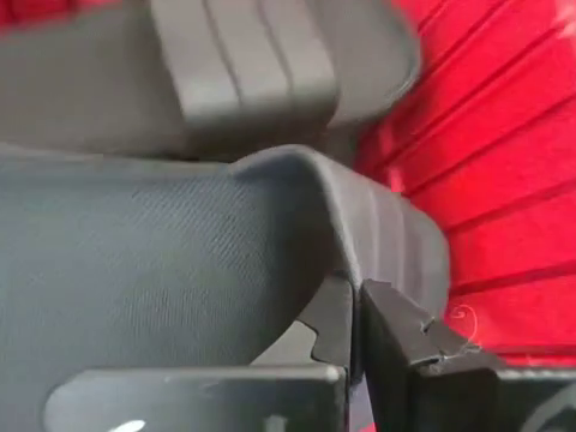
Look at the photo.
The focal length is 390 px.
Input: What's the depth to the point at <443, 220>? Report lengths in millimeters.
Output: 215 mm.
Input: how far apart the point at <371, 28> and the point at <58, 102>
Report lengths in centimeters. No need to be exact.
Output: 16 cm.
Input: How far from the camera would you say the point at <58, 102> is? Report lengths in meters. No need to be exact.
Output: 0.20 m.
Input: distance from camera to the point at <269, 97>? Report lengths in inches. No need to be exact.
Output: 7 in.
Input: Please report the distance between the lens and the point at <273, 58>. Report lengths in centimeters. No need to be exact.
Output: 17 cm.
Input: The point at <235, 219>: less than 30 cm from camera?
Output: Yes.
